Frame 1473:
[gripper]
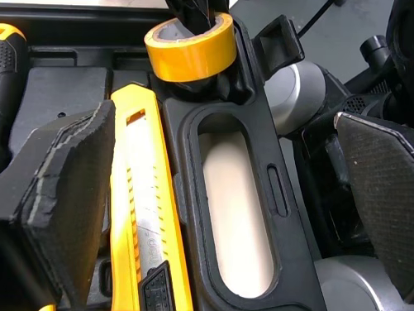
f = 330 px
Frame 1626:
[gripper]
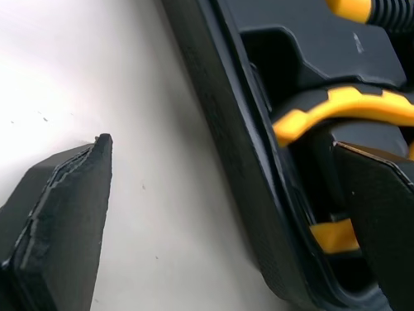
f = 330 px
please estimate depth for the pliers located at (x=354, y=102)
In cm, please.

11.2 centimetres

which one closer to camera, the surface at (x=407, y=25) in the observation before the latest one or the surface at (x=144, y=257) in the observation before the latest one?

The surface at (x=144, y=257) in the observation before the latest one

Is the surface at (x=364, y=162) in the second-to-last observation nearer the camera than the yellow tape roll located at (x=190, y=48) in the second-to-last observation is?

Yep

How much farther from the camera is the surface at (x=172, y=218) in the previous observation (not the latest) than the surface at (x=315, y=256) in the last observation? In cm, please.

5.7 centimetres

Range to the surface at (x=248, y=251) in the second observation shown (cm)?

11.8 centimetres

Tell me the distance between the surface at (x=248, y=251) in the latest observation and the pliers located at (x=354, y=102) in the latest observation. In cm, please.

6.5 centimetres

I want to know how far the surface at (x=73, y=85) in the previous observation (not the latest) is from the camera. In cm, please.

17.6 centimetres

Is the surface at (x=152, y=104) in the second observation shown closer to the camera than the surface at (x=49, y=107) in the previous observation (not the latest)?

Yep

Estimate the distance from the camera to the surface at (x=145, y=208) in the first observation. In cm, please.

15.2 centimetres

